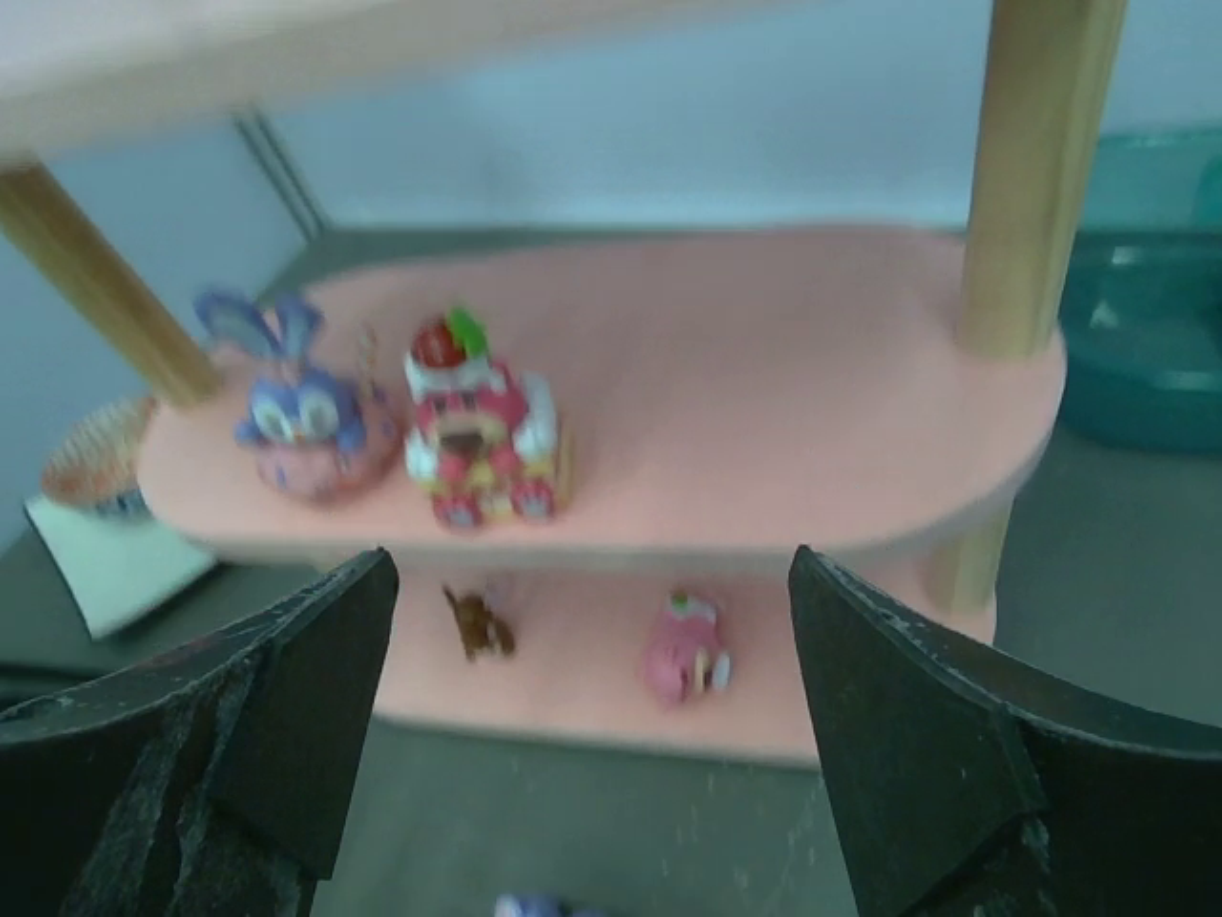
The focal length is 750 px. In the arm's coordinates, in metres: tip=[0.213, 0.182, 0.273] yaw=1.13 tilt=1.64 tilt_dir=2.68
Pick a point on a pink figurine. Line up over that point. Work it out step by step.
Pink figurine: at (684, 663)
Where the gripper would land: (665, 725)
Gap right in the picture ≈ -0.011 m (as if seen from straight overhead; perspective puts the point's pixel right of the landing spot)
Gap up in the picture ≈ 0.090 m
Picture right, in the arm's axes = (cos(yaw), sin(yaw)) = (cos(1.13), sin(1.13)) = (0.427, 0.904)
Picture up, in the arm's axes = (-sin(yaw), cos(yaw)) = (-0.904, 0.427)
Move = gap right * picture right + gap up * picture up = -0.011 * (0.427, 0.904) + 0.090 * (-0.904, 0.427) = (-0.086, 0.028) m
New position = tip + move = (0.213, 0.182) + (-0.086, 0.028) = (0.127, 0.210) m
Distance to move = sqrt((-0.086)^2 + 0.028^2) = 0.090 m
Lined up already (within 0.02 m)? 0.090 >= 0.02, so no
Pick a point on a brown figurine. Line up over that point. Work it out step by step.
Brown figurine: at (485, 635)
Where the gripper would land: (665, 725)
Gap right in the picture ≈ -0.118 m
Gap up in the picture ≈ 0.127 m
Picture right, in the arm's axes = (cos(yaw), sin(yaw)) = (cos(1.13), sin(1.13)) = (0.427, 0.904)
Picture up, in the arm's axes = (-sin(yaw), cos(yaw)) = (-0.904, 0.427)
Move = gap right * picture right + gap up * picture up = -0.118 * (0.427, 0.904) + 0.127 * (-0.904, 0.427) = (-0.165, -0.052) m
New position = tip + move = (0.213, 0.182) + (-0.165, -0.052) = (0.048, 0.130) m
Distance to move = sqrt((-0.165)^2 + (-0.052)^2) = 0.173 m
Lined up already (within 0.02 m)? 0.173 >= 0.02, so no
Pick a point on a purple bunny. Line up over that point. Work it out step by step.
Purple bunny: at (302, 405)
Where the gripper would land: (665, 725)
Gap right in the picture ≈ -0.112 m
Gap up in the picture ≈ 0.106 m
Picture right, in the arm's axes = (cos(yaw), sin(yaw)) = (cos(1.13), sin(1.13)) = (0.427, 0.904)
Picture up, in the arm's axes = (-sin(yaw), cos(yaw)) = (-0.904, 0.427)
Move = gap right * picture right + gap up * picture up = -0.112 * (0.427, 0.904) + 0.106 * (-0.904, 0.427) = (-0.144, -0.056) m
New position = tip + move = (0.213, 0.182) + (-0.144, -0.056) = (0.069, 0.126) m
Distance to move = sqrt((-0.144)^2 + (-0.056)^2) = 0.155 m
Lined up already (within 0.02 m)? 0.155 >= 0.02, so no
